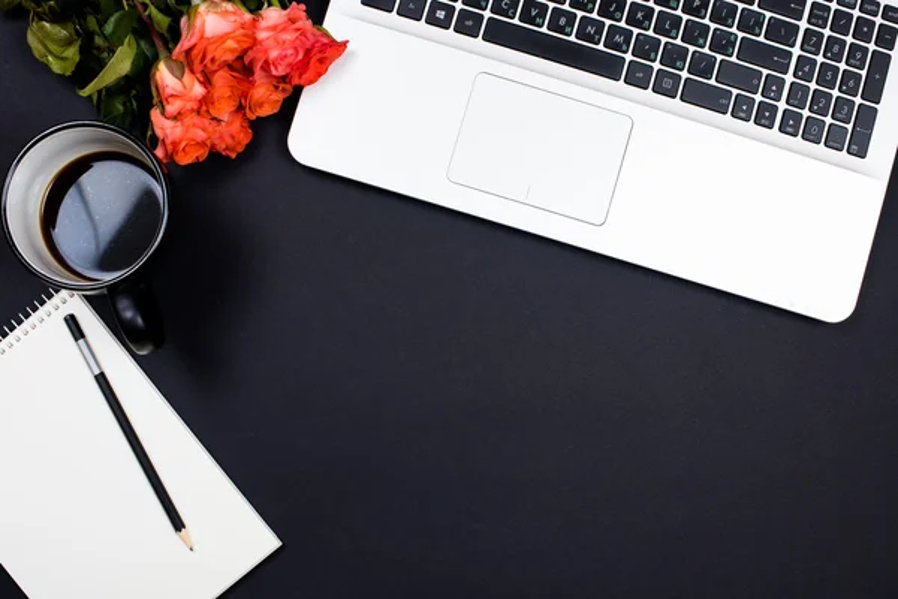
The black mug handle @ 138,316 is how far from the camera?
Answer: 0.784 m
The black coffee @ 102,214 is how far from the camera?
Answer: 0.820 m
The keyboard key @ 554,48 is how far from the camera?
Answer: 0.828 m
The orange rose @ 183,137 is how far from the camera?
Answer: 0.775 m
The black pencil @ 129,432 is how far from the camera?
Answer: 0.834 m
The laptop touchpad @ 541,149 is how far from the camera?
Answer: 0.838 m
